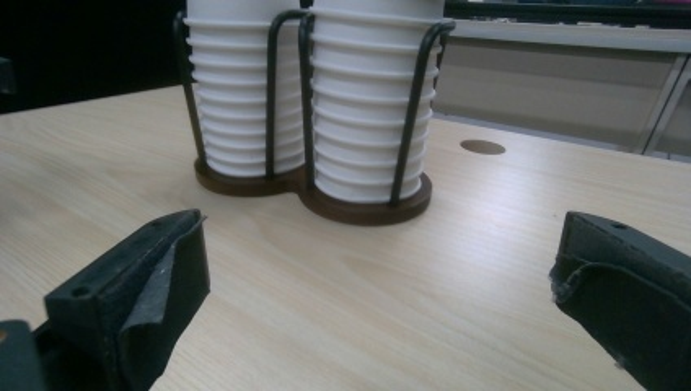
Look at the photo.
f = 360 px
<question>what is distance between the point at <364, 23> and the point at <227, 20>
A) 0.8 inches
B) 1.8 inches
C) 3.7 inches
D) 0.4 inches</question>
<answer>C</answer>
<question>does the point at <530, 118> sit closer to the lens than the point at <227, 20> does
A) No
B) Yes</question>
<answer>A</answer>
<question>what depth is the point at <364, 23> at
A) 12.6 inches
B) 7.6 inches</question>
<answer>B</answer>
